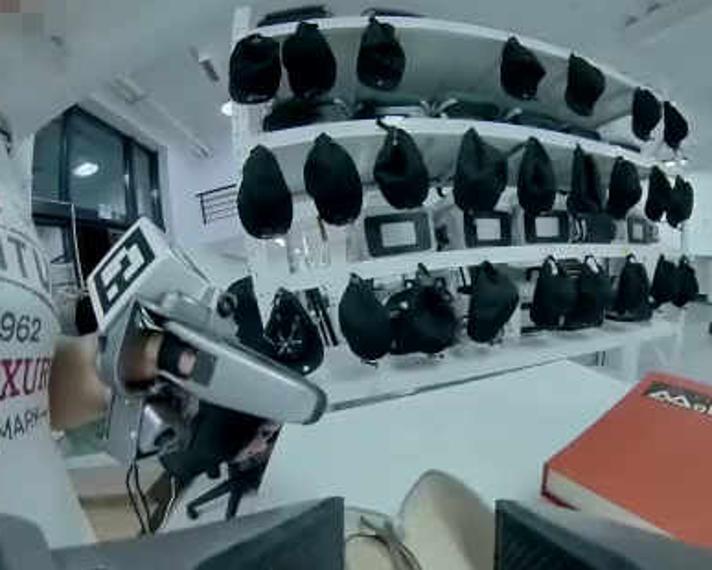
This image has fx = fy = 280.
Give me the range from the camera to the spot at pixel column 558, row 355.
The z-distance from the camera to the spot at pixel column 558, row 355 is 33.5 inches.
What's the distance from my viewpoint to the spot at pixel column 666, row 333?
The distance between the lens and the spot at pixel column 666, row 333 is 34.2 inches.
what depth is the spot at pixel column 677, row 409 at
The scene depth at the spot at pixel column 677, row 409 is 5.4 inches.
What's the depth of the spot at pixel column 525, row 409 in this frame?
Along the camera's viewing axis, the spot at pixel column 525, row 409 is 13.3 inches out.
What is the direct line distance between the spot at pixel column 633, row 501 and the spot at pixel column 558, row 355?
Straight-line distance, the spot at pixel column 633, row 501 to the spot at pixel column 558, row 355: 38.6 inches.
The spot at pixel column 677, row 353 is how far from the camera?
The range from the camera to the spot at pixel column 677, row 353 is 34.3 inches.
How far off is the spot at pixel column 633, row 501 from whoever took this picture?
From the viewpoint of this photo, the spot at pixel column 633, row 501 is 3.2 inches away.
